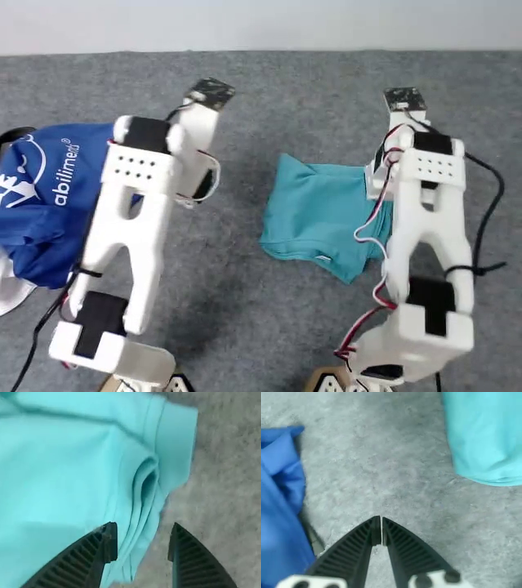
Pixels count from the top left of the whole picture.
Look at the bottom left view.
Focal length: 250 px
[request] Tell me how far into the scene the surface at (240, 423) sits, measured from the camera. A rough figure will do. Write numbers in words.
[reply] Seventeen centimetres
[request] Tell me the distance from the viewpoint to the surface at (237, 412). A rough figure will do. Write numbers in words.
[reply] Seventeen centimetres
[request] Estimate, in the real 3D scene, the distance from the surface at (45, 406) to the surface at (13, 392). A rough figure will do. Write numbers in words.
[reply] Two centimetres
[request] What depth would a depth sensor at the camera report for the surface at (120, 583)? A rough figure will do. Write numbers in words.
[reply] Twenty centimetres
